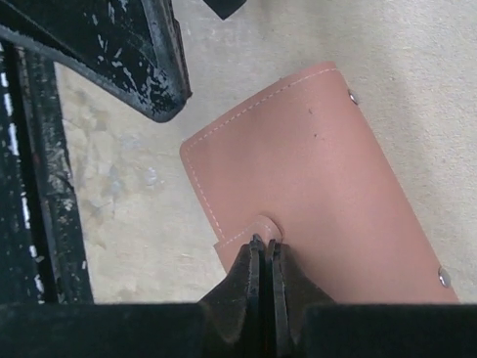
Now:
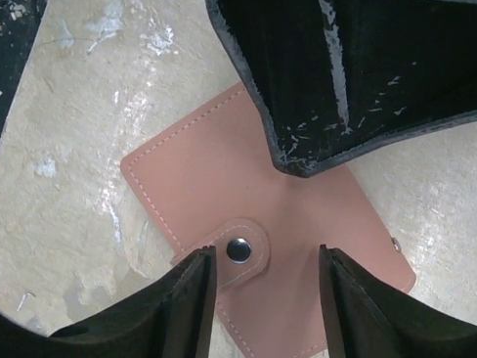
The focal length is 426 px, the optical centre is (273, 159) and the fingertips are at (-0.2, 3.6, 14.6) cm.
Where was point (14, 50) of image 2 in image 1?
[75, 232]
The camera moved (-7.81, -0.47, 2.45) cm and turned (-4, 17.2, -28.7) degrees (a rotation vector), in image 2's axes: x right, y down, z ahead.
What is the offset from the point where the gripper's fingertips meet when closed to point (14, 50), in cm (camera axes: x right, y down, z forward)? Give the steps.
Same point in image 1: (75, 232)
Lens distortion: small
Without the rotation = (75, 232) rotated by (4, -17.2, 28.7) degrees = (-113, 52)
Parallax in x = -113 - 14 = -127 px
Pixels from centre = -113 - 273 = -386 px
Depth = (focal length * move right - pixels from centre * move ahead) / parallax = (426 * (-7.81) - (-386) * 2.45) / (-127) = (-3327.06 - (-945.7)) / (-127) = -2381.36 / (-127) = 18.8 cm
Right of the camera = (x - centre x) * depth / focal length = (14 - 273) * 18.8 / 426 = -11.4 cm
Down from the camera = (y - centre y) * depth / focal length = (50 - 159) * 18.8 / 426 = -4.8 cm
Offset = (right, down, depth) - fingertips = (-11.4, -4.8, 18.8) - (-0.2, 3.6, 14.6) = (-11.2, -8.4, 4.2) cm
Between the fingers? no
